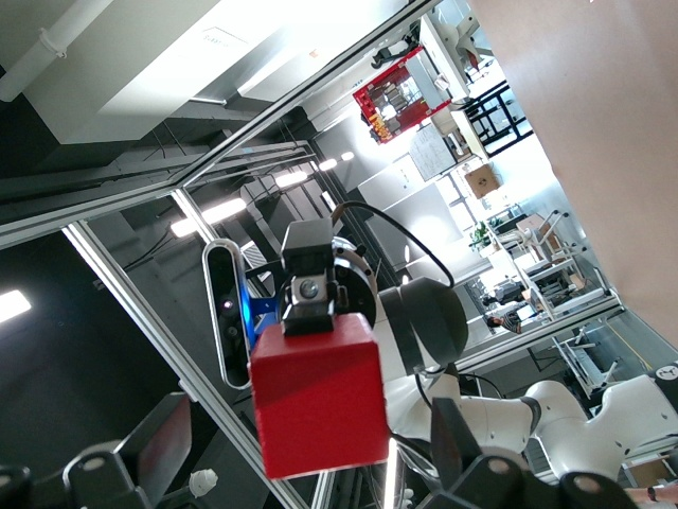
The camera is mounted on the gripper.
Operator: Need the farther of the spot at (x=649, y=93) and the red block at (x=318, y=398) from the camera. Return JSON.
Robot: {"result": "spot at (x=649, y=93)"}
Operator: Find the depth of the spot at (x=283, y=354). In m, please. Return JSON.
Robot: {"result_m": 0.137}
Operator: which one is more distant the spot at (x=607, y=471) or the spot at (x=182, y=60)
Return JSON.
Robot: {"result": "spot at (x=182, y=60)"}
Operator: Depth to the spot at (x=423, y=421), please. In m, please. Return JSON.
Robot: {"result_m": 0.476}
